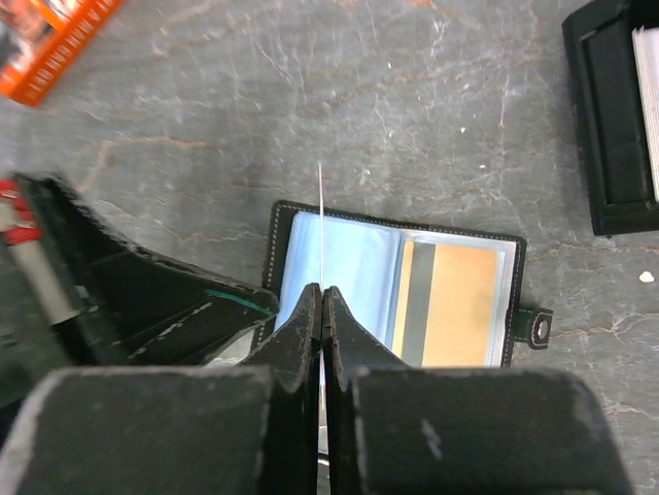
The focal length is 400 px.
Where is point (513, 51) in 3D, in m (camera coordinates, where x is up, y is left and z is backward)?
(0.122, -0.115, -0.247)

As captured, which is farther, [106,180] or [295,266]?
[106,180]

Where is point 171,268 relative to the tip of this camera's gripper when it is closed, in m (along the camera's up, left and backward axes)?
(0.009, 0.066, -0.027)

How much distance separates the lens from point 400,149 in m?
0.256

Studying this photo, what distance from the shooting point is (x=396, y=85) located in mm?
258

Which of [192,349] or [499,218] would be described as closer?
[192,349]

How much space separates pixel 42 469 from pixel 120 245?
0.145 metres

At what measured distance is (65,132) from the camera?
29.6cm

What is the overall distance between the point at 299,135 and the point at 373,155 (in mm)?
51

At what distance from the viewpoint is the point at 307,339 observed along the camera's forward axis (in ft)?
0.314

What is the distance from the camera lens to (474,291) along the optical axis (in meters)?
0.241

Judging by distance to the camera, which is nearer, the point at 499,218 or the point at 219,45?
the point at 499,218

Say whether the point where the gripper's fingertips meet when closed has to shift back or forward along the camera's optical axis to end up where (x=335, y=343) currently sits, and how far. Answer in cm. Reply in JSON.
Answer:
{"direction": "back", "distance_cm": 5.7}

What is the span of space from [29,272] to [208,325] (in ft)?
0.262

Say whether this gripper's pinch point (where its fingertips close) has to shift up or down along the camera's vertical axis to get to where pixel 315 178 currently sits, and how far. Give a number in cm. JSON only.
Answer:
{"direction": "up", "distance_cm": 6.3}

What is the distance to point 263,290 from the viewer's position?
0.700ft

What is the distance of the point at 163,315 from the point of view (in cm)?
17.8

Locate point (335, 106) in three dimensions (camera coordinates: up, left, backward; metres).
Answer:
(0.093, -0.005, -0.264)

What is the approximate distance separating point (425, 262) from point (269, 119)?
5.50 inches

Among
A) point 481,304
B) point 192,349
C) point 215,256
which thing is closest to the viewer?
point 192,349

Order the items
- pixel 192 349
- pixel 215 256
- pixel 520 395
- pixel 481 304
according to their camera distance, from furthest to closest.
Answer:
pixel 215 256 → pixel 481 304 → pixel 192 349 → pixel 520 395

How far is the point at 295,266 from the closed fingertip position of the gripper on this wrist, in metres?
0.103

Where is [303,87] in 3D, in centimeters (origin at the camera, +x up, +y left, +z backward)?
(10.7, 1.6, -26.8)

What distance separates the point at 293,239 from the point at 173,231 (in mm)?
89

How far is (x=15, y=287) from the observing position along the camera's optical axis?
0.412 ft

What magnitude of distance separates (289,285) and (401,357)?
3.22 inches

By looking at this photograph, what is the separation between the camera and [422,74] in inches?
10.06
